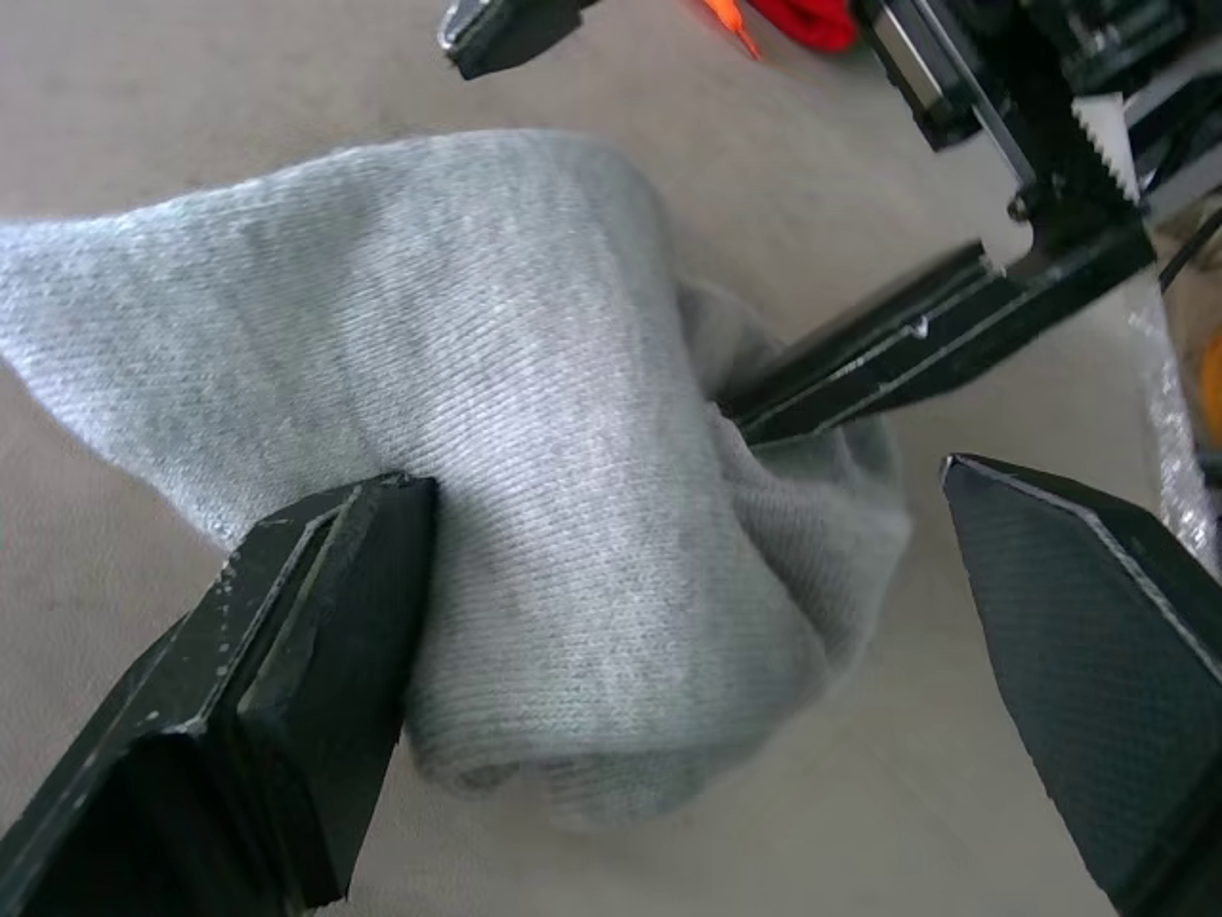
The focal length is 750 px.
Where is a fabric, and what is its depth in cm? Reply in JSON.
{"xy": [461, 310], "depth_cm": 9.0}
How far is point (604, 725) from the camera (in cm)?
7.7
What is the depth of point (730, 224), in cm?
16.8
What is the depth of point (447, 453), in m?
0.09
